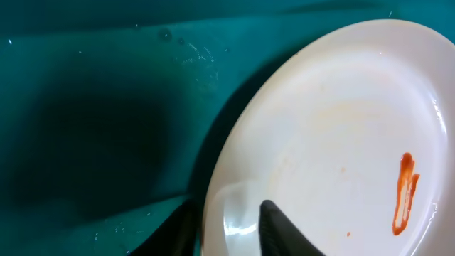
<question>How should I move — left/right, up/down — so the gripper aims at the white plate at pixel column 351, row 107?</question>
<answer>Shift 0.061 m to the right and 0.032 m up.</answer>
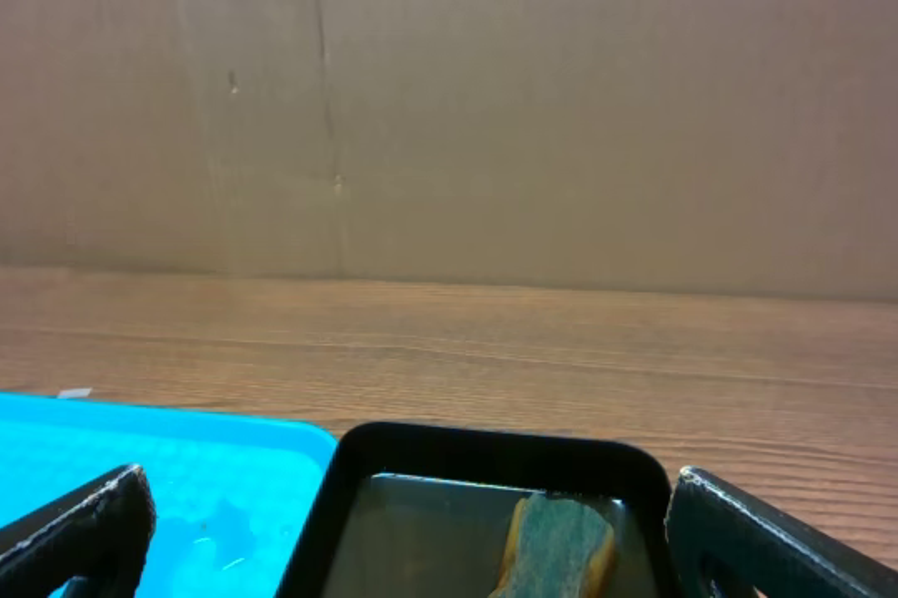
<question>How should I move — left/right, up/down — so the gripper aims at the sponge at pixel column 557, row 557?</question>
<answer>Shift 0.074 m to the right and 0.158 m down.</answer>
